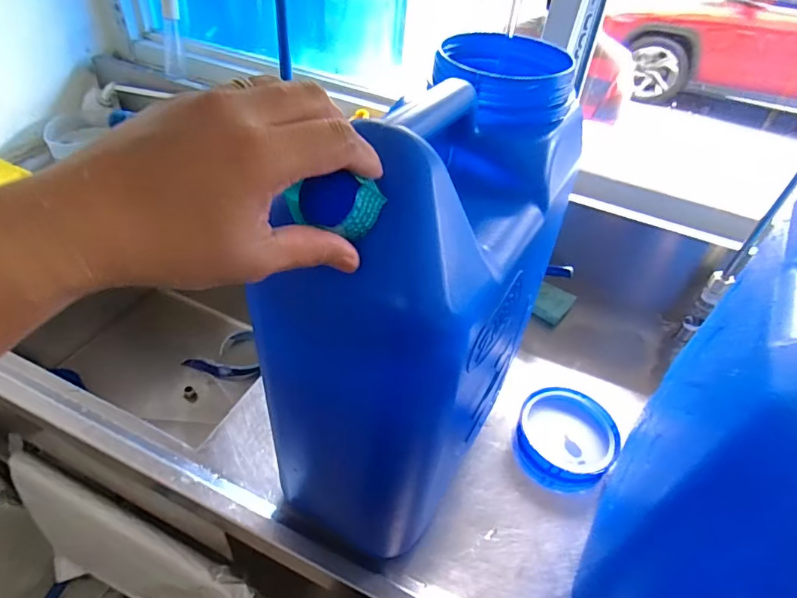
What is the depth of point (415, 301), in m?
0.387
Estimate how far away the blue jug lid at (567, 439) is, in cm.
64.3
